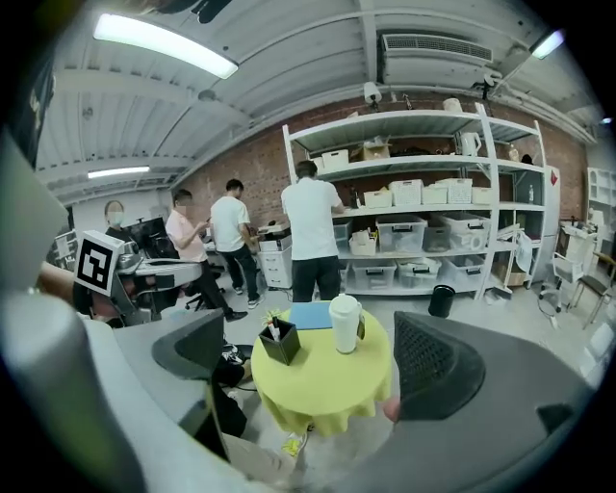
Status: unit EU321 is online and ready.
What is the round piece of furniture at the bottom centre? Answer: Table
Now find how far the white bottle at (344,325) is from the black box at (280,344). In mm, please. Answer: 193mm.
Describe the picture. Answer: A fisheye view of a workshop-like room shows several people standing near a brick wall and white storage shelves, with a small round table in front.
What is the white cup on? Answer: The round yellow table
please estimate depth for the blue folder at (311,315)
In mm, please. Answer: 612mm.
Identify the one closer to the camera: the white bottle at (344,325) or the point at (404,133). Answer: The white bottle at (344,325).
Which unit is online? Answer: Unit EU321 is online.
